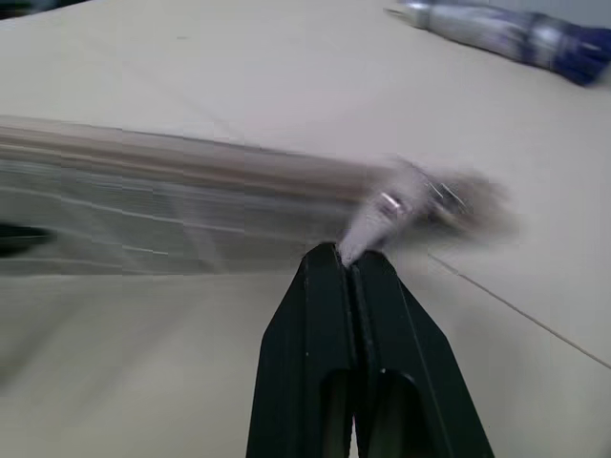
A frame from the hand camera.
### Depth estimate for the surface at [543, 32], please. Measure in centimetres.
It's roughly 38.9 cm from the lens.

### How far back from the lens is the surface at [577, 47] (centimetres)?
Roughly 37.1 cm.

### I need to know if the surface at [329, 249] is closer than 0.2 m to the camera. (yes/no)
yes

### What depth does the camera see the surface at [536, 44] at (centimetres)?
Estimated at 39.6 cm.

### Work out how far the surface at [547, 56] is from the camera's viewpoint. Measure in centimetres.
It's roughly 39.3 cm from the lens.

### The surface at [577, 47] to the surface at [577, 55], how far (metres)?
approx 0.008 m

